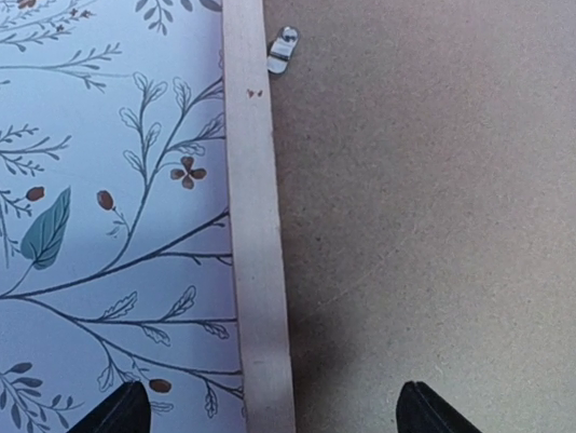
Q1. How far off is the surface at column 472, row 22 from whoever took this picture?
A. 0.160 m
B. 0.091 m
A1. A.

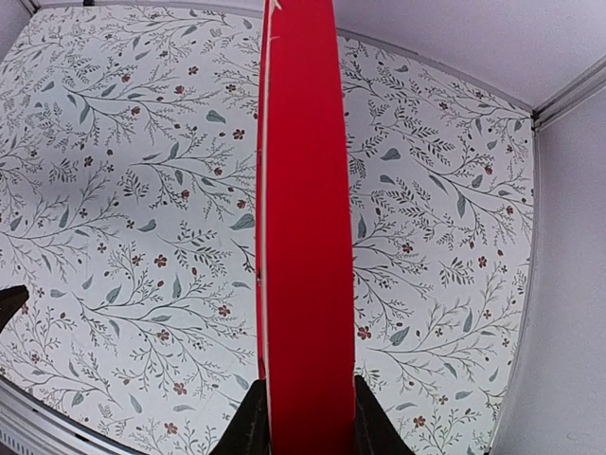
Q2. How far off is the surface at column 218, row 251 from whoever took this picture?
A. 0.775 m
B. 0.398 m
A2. B.

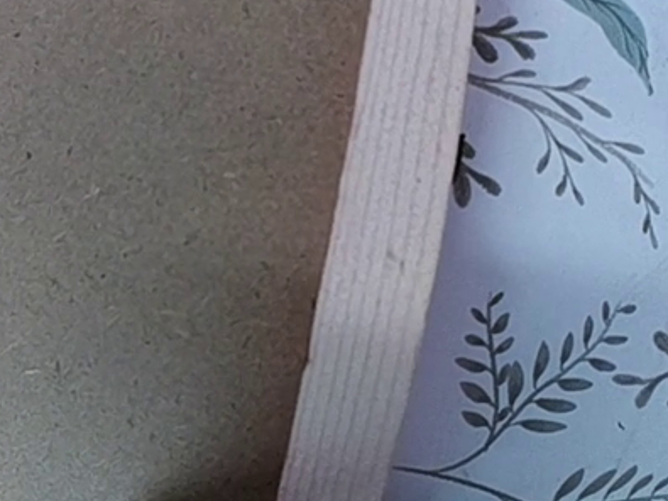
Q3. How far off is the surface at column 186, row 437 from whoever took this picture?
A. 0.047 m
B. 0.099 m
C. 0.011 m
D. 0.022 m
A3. B.

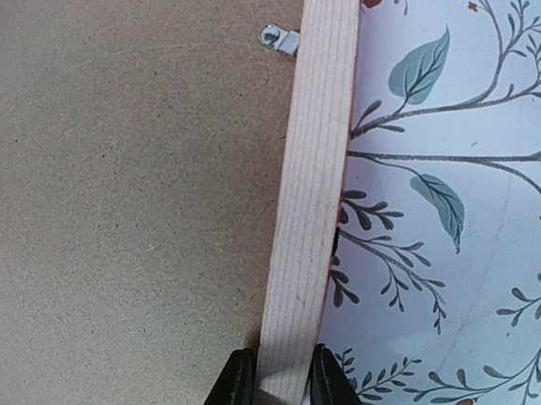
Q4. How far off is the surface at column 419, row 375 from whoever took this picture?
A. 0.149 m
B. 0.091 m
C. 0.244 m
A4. B.

